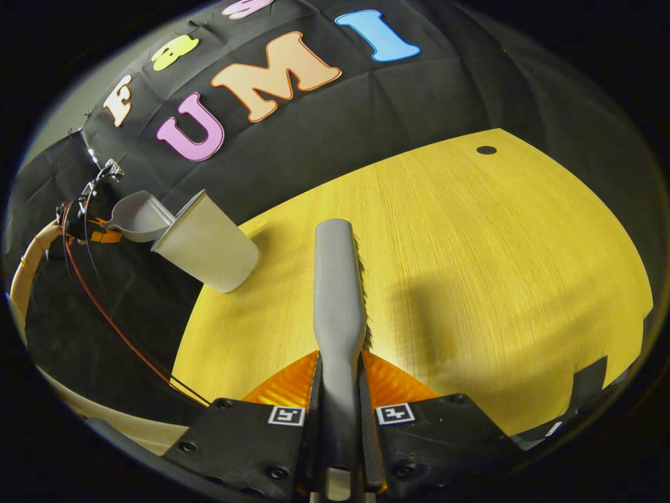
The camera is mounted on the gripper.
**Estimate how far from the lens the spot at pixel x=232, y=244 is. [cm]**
47.3 cm

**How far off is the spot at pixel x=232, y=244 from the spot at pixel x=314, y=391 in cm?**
45.6 cm

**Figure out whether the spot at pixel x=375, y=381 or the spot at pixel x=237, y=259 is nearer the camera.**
The spot at pixel x=375, y=381

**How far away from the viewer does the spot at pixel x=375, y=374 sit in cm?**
10.2 cm

